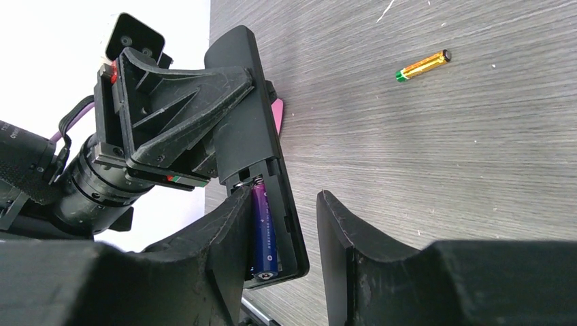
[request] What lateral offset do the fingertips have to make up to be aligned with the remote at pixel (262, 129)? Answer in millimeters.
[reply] 11 mm to the left.
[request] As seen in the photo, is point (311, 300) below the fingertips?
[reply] Yes.
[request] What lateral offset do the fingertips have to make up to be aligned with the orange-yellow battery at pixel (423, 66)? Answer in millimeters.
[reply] 109 mm to the right.
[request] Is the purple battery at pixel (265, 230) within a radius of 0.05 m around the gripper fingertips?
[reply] Yes.
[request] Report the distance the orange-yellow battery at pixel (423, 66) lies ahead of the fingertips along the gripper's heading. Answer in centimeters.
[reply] ~13 cm.
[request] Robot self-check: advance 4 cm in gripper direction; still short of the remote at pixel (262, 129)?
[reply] No.
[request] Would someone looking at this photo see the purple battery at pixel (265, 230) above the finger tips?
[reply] No.
